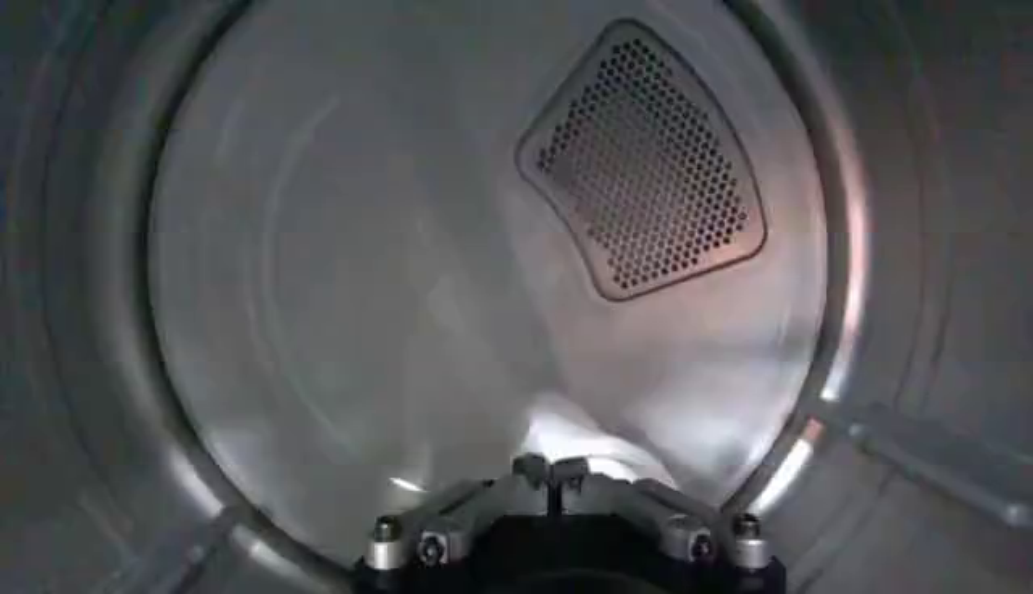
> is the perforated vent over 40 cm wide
no
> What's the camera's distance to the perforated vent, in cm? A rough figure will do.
44 cm
